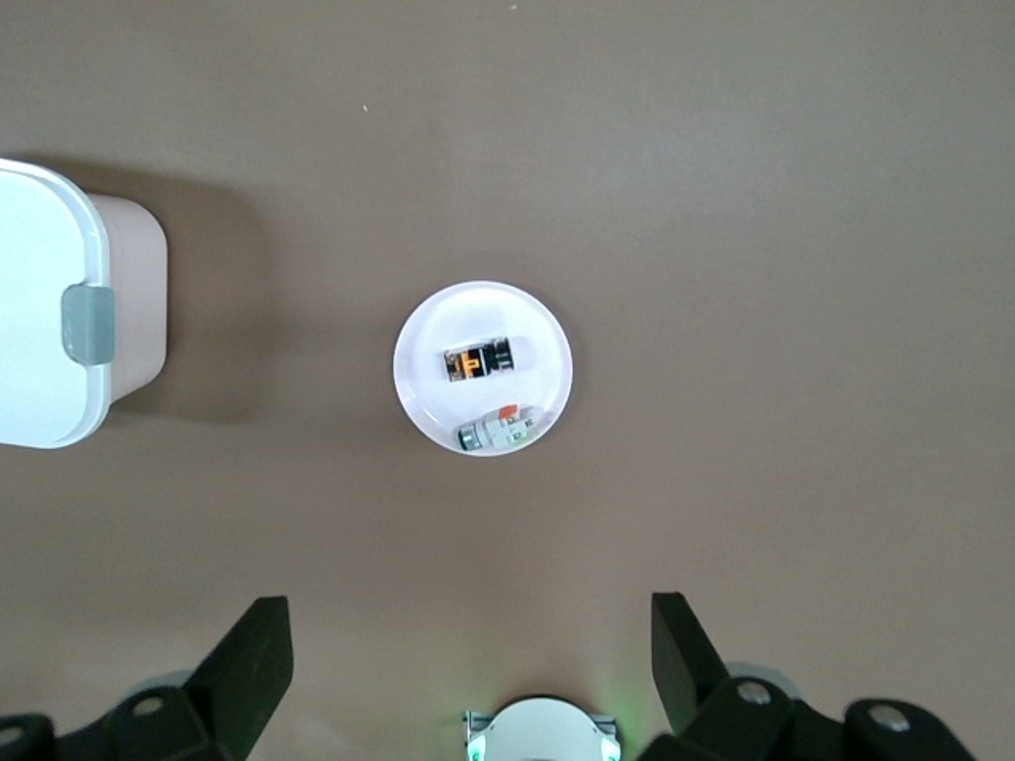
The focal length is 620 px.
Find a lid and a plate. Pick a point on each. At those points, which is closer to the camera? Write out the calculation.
Lid: at (54, 244), depth ~ 48.3 cm
Plate: at (467, 316), depth ~ 62.8 cm
Depths: 48.3 < 62.8
Closer to the camera: lid
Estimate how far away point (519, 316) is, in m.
0.62
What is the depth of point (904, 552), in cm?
67.7
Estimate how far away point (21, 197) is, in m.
0.47
